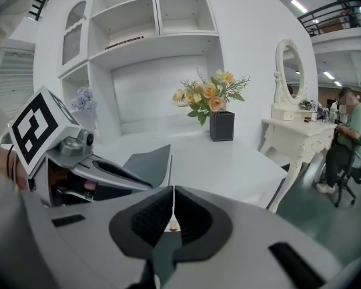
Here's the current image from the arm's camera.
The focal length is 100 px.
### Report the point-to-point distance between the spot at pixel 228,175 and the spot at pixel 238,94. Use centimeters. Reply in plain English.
~23.4 centimeters

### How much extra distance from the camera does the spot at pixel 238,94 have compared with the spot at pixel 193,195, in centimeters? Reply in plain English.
That's about 17.6 centimeters.

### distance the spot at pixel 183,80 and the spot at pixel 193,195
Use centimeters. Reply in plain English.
roughly 72.9 centimeters

